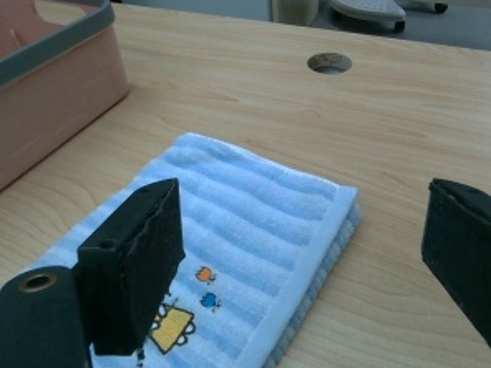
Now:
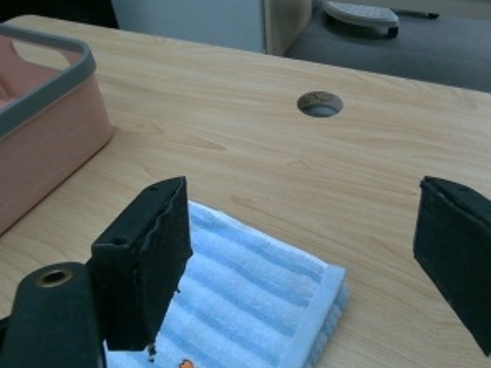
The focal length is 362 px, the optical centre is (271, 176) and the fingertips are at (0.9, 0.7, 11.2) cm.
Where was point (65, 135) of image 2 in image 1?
[85, 81]
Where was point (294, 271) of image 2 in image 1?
[307, 192]
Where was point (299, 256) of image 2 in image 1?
[312, 179]
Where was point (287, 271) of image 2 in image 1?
[301, 193]
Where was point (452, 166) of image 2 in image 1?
[459, 113]
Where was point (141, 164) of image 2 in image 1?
[157, 115]
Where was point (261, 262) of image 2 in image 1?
[275, 187]
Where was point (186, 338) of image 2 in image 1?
[204, 249]
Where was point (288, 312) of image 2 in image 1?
[302, 226]
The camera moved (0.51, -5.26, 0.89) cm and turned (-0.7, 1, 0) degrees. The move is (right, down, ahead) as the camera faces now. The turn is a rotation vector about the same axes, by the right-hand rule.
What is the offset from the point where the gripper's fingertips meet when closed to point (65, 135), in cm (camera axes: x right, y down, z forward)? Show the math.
Match in image 1: (85, 81)
Lens distortion: small
Corrected for the turn = (85, 81) rotated by (0.7, -1, 0) degrees = (76, 75)
Parallax in y = 75 - 135 = -60 px
Pixels from centre = 75 - 176 = -101 px
Depth = (focal length * move down - pixels from centre * move ahead) / parallax = (362 * (-5.26) - (-101) * 0.89) / (-60) = (-1904.12 - (-89.89)) / (-60) = -1814.23 / (-60) = 30.2 cm
Right of the camera = (x - centre x) * depth / focal length = (65 - 271) * 30.2 / 362 = -17.2 cm
Down from the camera = (y - centre y) * depth / focal length = (135 - 176) * 30.2 / 362 = -3.4 cm
From the fingertips = (right, down, depth) - fingertips = (-17.2, -3.4, 30.2) - (0.9, 0.7, 11.2) = (-18.1, -4.1, 19.0) cm
Between the fingers? no
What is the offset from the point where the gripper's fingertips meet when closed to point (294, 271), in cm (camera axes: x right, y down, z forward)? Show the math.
Match in image 1: (307, 192)
Lens distortion: small
Corrected for the turn = (307, 192) rotated by (0.7, -1, 0) degrees = (301, 188)
Parallax in y = 188 - 271 = -83 px
Pixels from centre = 188 - 176 = 12 px
Depth = (focal length * move down - pixels from centre * move ahead) / parallax = (362 * (-5.26) - 12 * 0.89) / (-83) = (-1904.12 - 10.68) / (-83) = -1914.8 / (-83) = 23.1 cm
Right of the camera = (x - centre x) * depth / focal length = (294 - 271) * 23.1 / 362 = 1.5 cm
Down from the camera = (y - centre y) * depth / focal length = (271 - 176) * 23.1 / 362 = 6.1 cm
From the fingertips = (right, down, depth) - fingertips = (1.5, 6.1, 23.1) - (0.9, 0.7, 11.2) = (0.6, 5.4, 11.9) cm
Between the fingers? no
